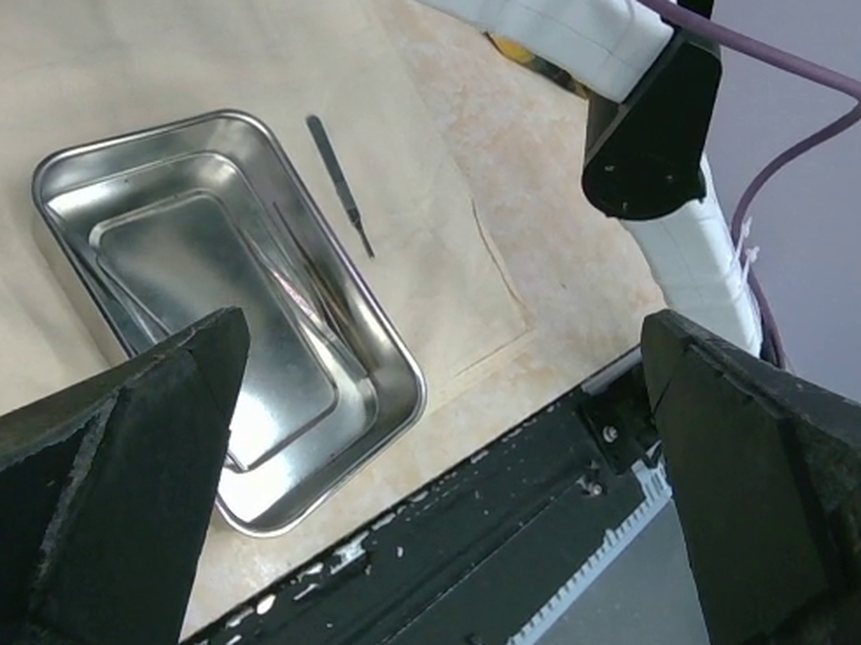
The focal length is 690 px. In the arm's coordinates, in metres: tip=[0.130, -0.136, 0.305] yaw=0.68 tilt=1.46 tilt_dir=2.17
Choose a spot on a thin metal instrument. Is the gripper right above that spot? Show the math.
Thin metal instrument: at (324, 149)
Where the gripper would land: (121, 521)
Gap right in the picture ≈ 0.083 m
Gap up in the picture ≈ 0.285 m
Picture right, in the arm's axes = (cos(yaw), sin(yaw)) = (cos(0.68), sin(0.68)) = (0.778, 0.629)
Picture up, in the arm's axes = (-sin(yaw), cos(yaw)) = (-0.629, 0.778)
Move = gap right · picture right + gap up · picture up = 0.083 · (0.778, 0.629) + 0.285 · (-0.629, 0.778) = (-0.115, 0.274) m
New position = tip + move = (0.130, -0.136) + (-0.115, 0.274) = (0.015, 0.138) m
Length of the move = √((-0.115)² + 0.274²) = 0.297 m
Lined up (within 0.02 m)? 0.297 ≥ 0.02, so no
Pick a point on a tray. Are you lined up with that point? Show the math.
Tray: at (170, 224)
Where the gripper would land: (121, 521)
Gap right in the picture ≈ -0.014 m (measured parallel to the ground, though from here the point appears right of the landing spot)
Gap up in the picture ≈ 0.176 m
Picture right, in the arm's axes = (cos(yaw), sin(yaw)) = (cos(0.68), sin(0.68)) = (0.778, 0.629)
Picture up, in the arm's axes = (-sin(yaw), cos(yaw)) = (-0.629, 0.778)
Move = gap right · picture right + gap up · picture up = -0.014 · (0.778, 0.629) + 0.176 · (-0.629, 0.778) = (-0.122, 0.128) m
New position = tip + move = (0.130, -0.136) + (-0.122, 0.128) = (0.008, -0.008) m
Length of the move = √((-0.122)² + 0.128²) = 0.177 m
Lined up (within 0.02 m)? 0.177 ≥ 0.02, so no
